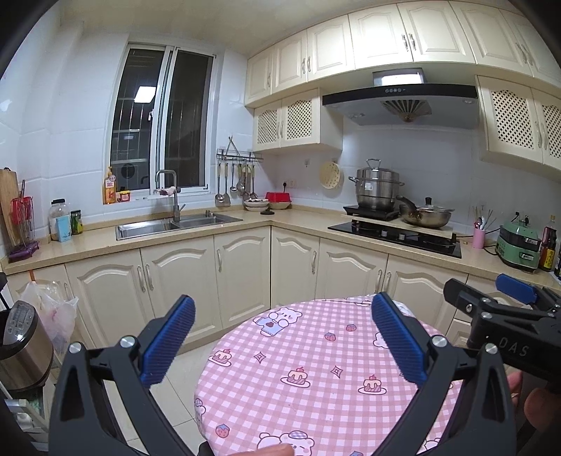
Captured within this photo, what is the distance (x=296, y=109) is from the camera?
1.475 m

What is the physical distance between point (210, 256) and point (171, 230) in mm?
272

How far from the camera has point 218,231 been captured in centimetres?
120.2

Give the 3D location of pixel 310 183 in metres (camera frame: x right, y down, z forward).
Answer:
(0.252, -0.451, 1.888)

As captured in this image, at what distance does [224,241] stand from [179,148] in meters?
0.954

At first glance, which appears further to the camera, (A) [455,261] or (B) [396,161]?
(B) [396,161]

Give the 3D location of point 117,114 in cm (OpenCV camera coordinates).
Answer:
(-127.0, -92.2, 109.8)

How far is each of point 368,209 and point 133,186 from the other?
1.675 meters

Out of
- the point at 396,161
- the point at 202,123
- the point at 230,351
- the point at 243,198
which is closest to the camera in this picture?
the point at 230,351

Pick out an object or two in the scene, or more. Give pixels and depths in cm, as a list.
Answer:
- tabletop (315, 386): 32.2 cm

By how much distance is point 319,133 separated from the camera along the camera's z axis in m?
1.379

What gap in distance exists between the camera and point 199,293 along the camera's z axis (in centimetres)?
117.2

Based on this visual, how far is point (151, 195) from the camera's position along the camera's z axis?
1.415 m

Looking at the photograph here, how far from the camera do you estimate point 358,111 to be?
1.192 m

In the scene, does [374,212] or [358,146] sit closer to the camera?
[374,212]

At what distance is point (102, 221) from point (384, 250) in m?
1.760

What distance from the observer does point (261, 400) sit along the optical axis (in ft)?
0.947

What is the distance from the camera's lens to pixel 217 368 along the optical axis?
35.4 cm
